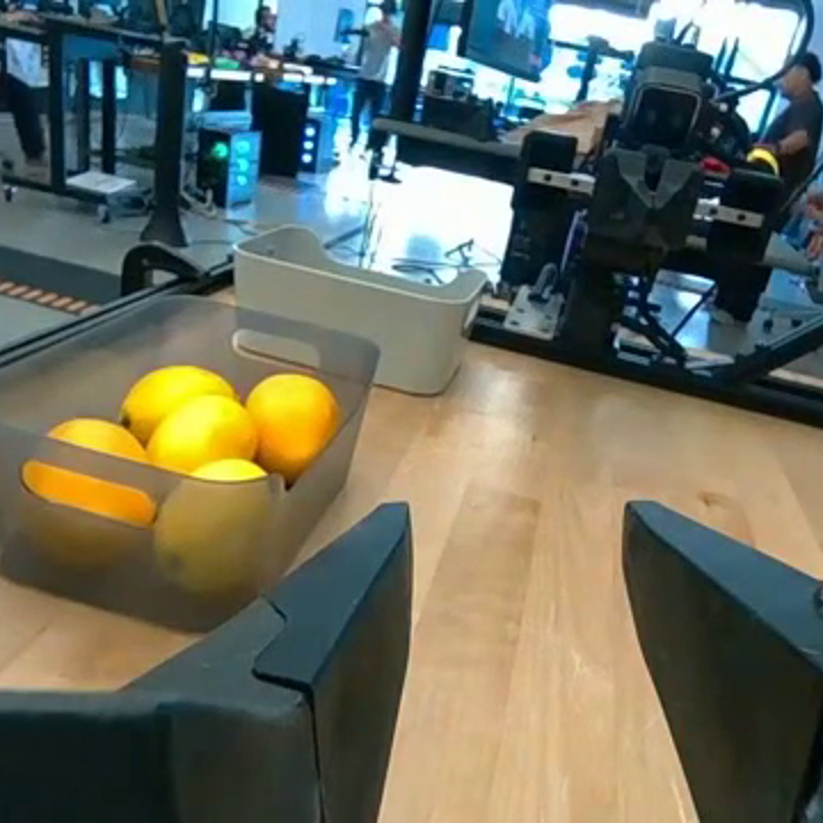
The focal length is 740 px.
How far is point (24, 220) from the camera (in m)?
3.82
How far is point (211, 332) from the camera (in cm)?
45.3
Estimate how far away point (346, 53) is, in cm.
456.9
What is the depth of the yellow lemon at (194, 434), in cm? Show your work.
Actual size ≈ 5.2 cm
Endpoints: (147, 445), (252, 421)
Size in the image = √((252 - 147)² + (445 - 421)²) = 108 px
Depth = focal length · actual size / size in the image = 740 · 5.2 / 108 = 35.6 cm
